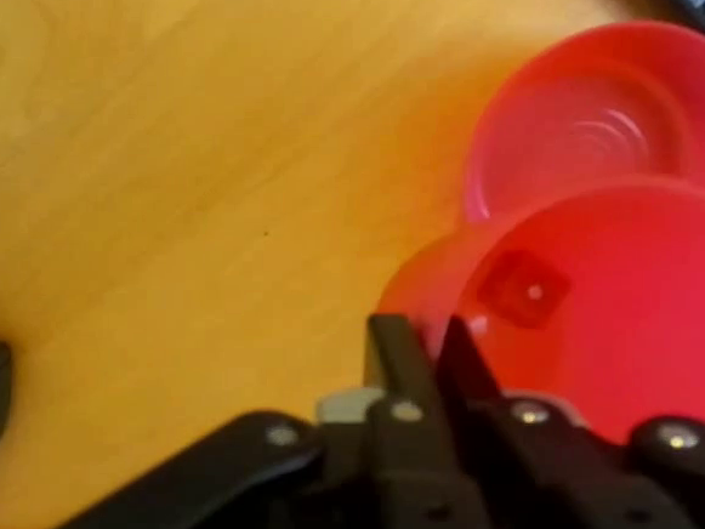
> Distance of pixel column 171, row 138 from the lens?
38.0 centimetres
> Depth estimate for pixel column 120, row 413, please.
40.2 centimetres
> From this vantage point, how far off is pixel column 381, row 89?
38.5 centimetres
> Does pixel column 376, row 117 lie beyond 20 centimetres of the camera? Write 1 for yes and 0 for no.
1
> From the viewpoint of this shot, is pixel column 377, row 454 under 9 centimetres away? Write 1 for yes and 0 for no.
0
